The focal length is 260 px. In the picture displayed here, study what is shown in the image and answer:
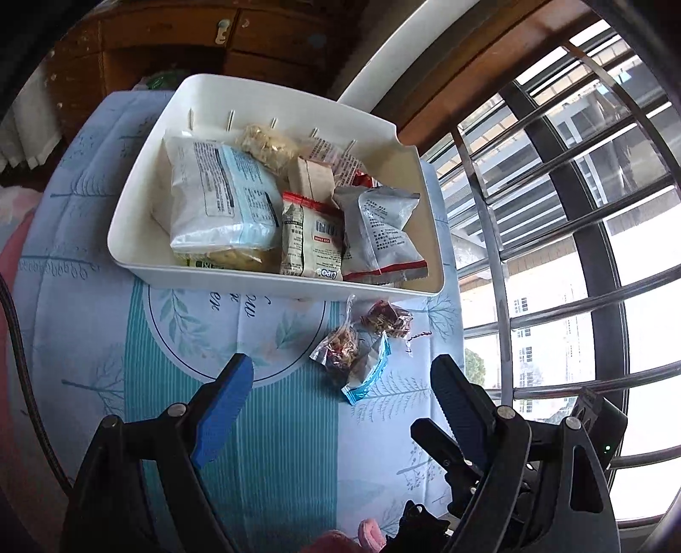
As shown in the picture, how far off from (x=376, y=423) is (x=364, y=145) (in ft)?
1.237

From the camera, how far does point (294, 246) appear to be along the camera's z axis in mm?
215

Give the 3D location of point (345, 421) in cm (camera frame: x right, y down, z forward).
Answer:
(0.8, 14.9, 26.7)

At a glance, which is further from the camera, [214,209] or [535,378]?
[535,378]

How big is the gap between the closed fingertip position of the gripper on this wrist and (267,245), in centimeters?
12.3

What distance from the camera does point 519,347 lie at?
343mm

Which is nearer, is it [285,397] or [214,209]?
[214,209]

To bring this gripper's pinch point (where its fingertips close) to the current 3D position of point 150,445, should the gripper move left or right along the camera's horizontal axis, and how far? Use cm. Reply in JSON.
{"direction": "left", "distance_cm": 6.0}

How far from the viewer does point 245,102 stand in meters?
0.250

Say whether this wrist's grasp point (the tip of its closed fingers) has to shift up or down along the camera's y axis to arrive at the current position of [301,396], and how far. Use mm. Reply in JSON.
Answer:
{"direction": "down", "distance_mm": 77}

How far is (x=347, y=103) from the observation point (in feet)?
1.705

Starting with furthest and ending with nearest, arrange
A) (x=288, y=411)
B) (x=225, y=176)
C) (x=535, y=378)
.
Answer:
(x=535, y=378), (x=288, y=411), (x=225, y=176)

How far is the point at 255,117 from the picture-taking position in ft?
0.904

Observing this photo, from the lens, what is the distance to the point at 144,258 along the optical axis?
20.7 centimetres

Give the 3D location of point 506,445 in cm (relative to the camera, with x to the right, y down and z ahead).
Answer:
(4.8, 4.5, 5.4)

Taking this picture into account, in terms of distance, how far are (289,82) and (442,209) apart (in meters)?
0.636

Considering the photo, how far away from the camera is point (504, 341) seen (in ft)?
1.160

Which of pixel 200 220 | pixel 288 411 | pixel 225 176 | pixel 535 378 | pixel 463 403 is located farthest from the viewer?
pixel 535 378

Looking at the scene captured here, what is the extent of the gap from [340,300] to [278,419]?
0.143 meters

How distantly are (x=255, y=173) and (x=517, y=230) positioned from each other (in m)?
0.421

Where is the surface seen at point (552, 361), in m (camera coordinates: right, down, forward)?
(0.328, 0.112, 0.291)

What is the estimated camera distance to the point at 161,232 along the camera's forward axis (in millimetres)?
224

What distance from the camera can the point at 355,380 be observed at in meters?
0.252

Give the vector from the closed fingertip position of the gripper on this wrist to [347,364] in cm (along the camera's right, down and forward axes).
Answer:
(0.9, 4.2, 12.8)

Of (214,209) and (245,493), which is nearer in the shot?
(214,209)

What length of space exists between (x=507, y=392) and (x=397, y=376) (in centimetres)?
20.0

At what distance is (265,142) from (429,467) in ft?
1.515
